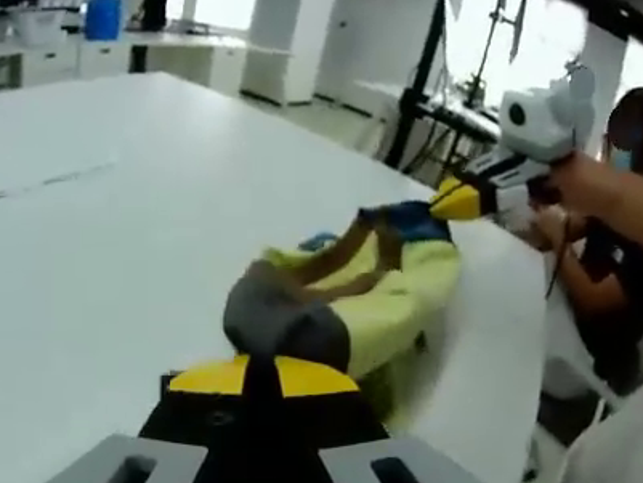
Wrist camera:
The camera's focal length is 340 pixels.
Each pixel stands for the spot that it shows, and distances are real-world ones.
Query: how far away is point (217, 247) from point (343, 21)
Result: 4.77 metres
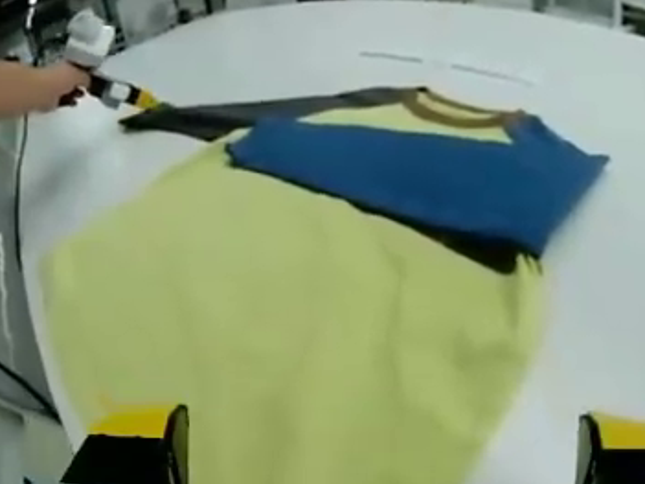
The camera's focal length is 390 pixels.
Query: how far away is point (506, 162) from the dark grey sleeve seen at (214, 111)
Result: 0.36 metres
